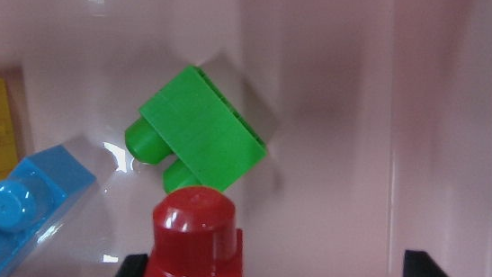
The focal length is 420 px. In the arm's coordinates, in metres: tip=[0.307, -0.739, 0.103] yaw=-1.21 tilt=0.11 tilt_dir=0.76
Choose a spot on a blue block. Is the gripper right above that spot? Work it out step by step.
Blue block: at (26, 201)
Spot straight below the gripper: (269, 203)
Offset right in the image ≈ -0.120 m
Offset up in the image ≈ 0.014 m
Image right, in the arm's axes = (cos(yaw), sin(yaw)) = (cos(-1.21), sin(-1.21)) = (0.353, -0.936)
Image up, in the arm's axes = (-sin(yaw), cos(yaw)) = (0.936, 0.353)
Move = offset right * image right + offset up * image up = -0.120 * (0.353, -0.936) + 0.014 * (0.936, 0.353) = (-0.029, 0.117) m
Goal = tip + move = (0.307, -0.739) + (-0.029, 0.117) = (0.278, -0.622) m
Distance to move = sqrt((-0.029)^2 + 0.117^2) = 0.121 m
Lined up (within 0.02 m)? 0.121 >= 0.02, so no
